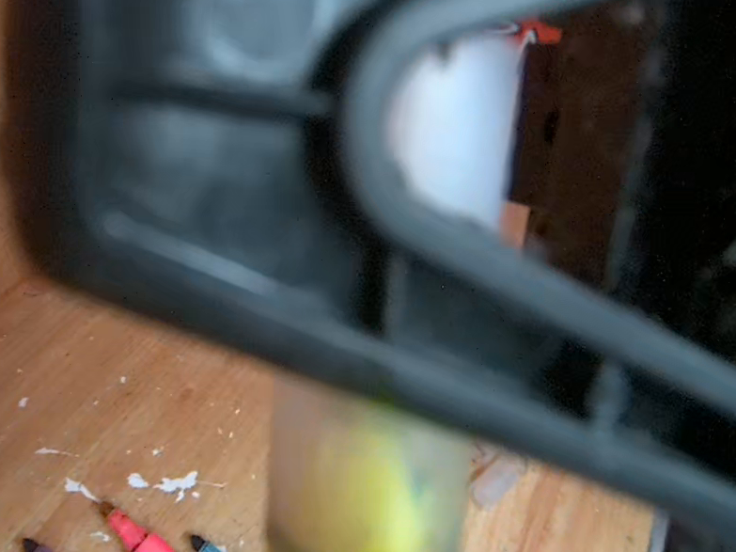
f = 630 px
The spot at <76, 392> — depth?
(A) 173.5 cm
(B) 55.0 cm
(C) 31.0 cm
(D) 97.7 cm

(C) 31.0 cm

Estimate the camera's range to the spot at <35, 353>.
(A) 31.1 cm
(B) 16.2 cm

(A) 31.1 cm

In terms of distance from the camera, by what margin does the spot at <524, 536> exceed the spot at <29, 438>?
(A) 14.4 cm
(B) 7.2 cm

(B) 7.2 cm

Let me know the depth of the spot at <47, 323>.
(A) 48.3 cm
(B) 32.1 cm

(B) 32.1 cm

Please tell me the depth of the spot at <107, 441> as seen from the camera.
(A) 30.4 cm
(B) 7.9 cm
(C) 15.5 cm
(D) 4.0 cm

(A) 30.4 cm

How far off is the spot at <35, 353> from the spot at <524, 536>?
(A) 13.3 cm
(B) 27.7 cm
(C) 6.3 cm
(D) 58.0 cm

(B) 27.7 cm

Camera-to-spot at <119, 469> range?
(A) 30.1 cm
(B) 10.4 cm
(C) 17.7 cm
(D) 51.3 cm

(A) 30.1 cm

